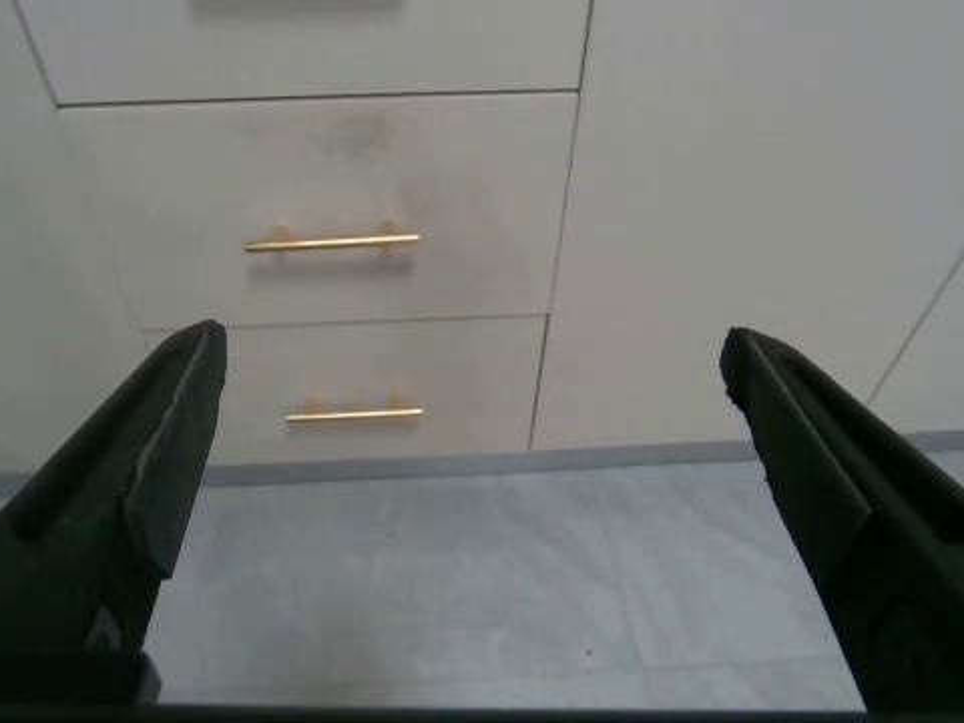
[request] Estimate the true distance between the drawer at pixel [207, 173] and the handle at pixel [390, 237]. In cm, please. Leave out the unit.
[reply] 15.9
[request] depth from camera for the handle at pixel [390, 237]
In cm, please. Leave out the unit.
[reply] 57.8
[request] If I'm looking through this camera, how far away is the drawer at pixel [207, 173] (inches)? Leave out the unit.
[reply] 21.4
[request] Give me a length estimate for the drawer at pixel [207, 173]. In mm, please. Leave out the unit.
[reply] 394
